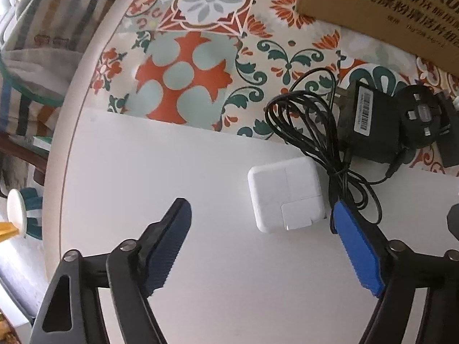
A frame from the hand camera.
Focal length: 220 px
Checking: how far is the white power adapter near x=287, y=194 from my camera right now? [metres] It's 0.132 m away.
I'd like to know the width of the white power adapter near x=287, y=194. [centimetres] I'd put it at 4.4 cm.
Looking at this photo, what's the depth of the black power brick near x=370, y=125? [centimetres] Depth: 13.8 cm.
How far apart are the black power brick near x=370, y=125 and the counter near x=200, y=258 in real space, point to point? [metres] Approximately 0.157 m.
